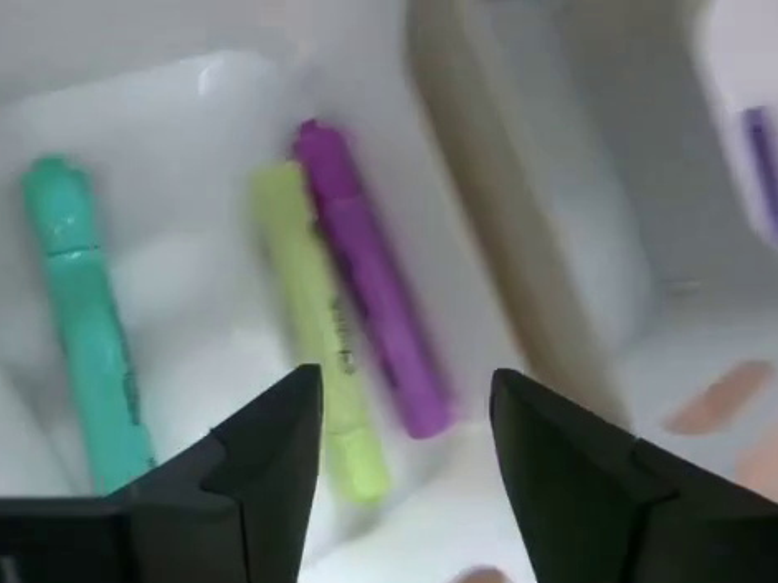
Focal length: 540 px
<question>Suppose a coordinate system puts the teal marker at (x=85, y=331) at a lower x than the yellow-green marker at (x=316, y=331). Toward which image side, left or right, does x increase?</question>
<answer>right</answer>
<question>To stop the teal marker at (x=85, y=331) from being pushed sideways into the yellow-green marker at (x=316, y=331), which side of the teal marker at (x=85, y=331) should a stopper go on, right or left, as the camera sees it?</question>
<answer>right</answer>
